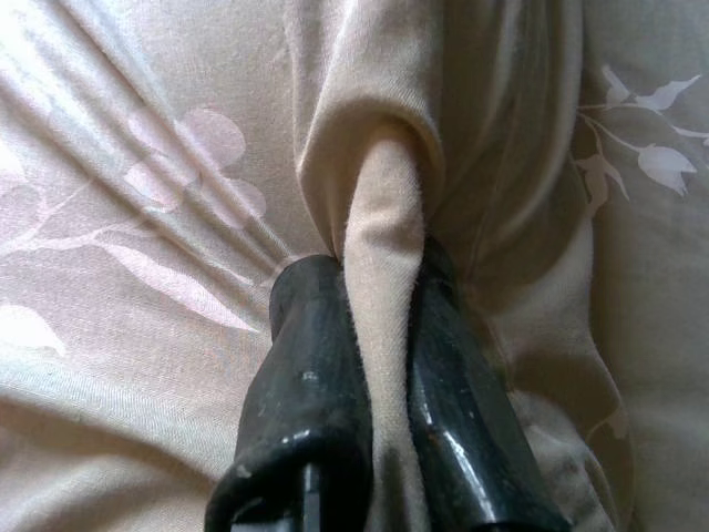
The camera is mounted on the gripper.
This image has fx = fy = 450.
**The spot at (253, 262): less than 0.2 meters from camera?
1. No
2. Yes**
2.

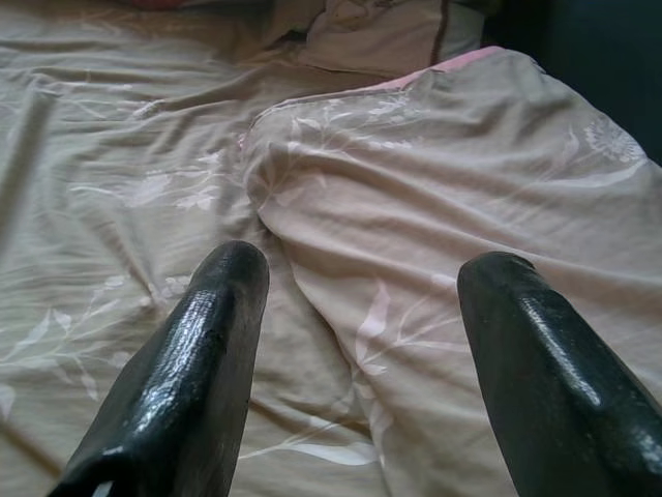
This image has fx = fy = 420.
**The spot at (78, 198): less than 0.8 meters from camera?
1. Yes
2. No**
1.

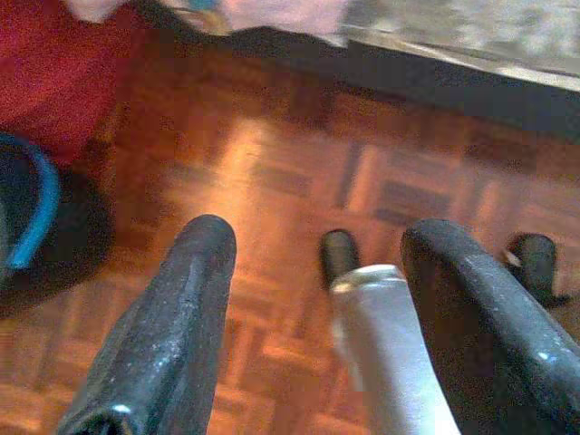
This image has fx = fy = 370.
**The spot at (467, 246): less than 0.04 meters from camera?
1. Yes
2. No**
2.

